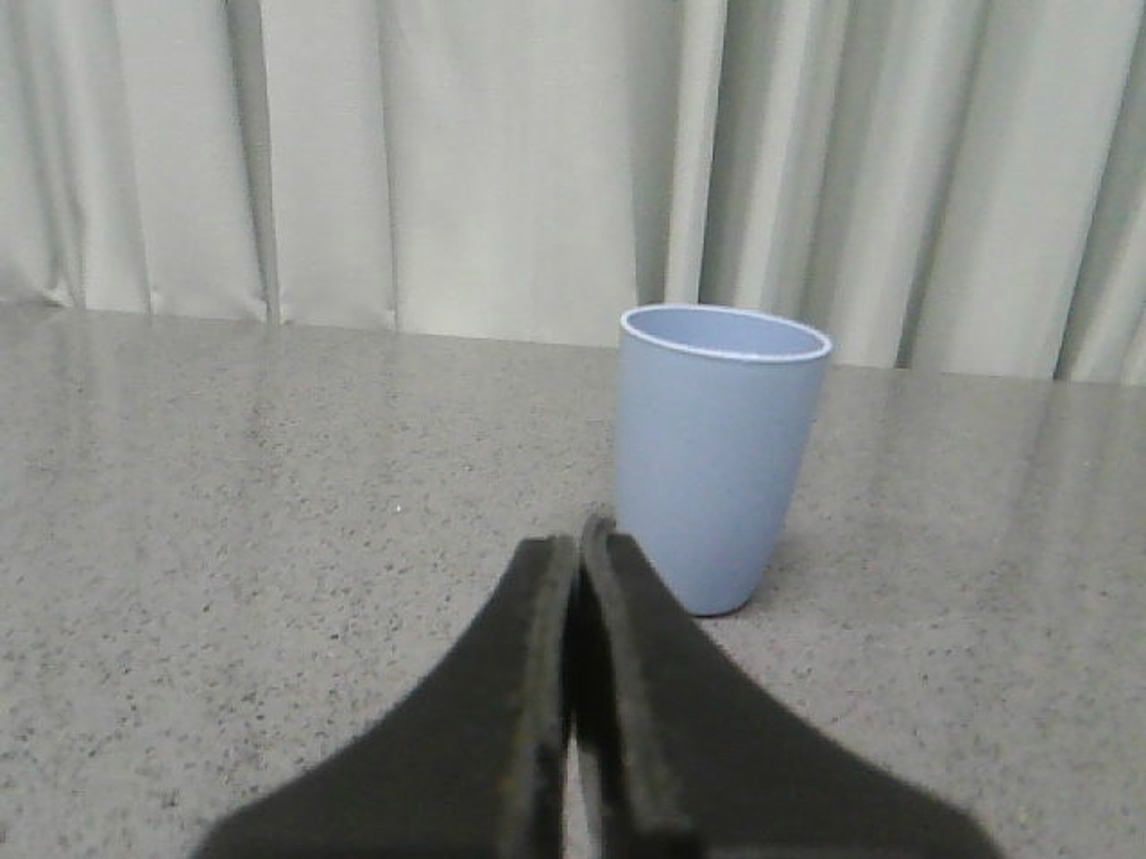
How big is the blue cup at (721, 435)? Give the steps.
Real size ~ 12.2 cm
Edges: (712, 615), (728, 308)
Size in the image = sqrt((728 - 712)**2 + (615 - 308)**2) = 307 px
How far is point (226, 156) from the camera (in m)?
0.631
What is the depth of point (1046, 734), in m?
0.286
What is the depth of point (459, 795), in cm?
6.1
